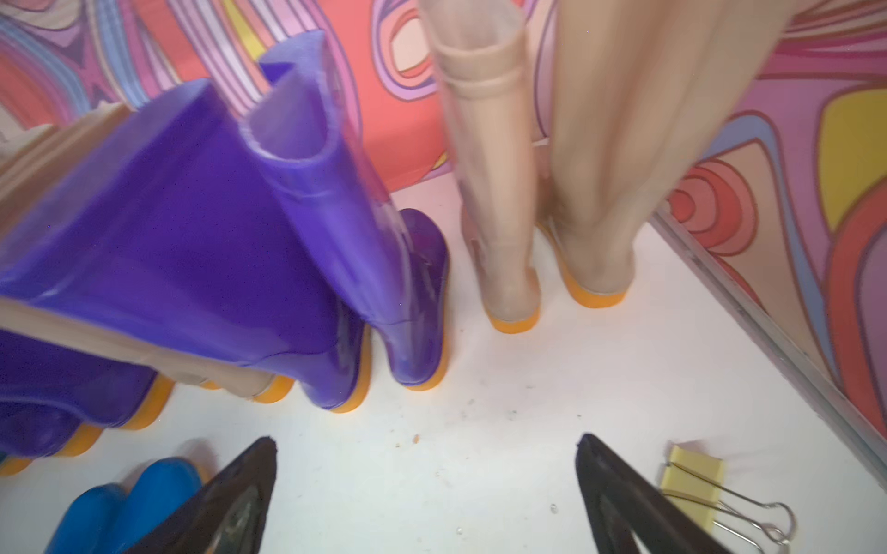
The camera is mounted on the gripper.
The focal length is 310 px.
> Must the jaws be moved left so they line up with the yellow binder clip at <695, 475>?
nope
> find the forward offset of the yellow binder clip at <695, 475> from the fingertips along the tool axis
roughly 0.081 meters
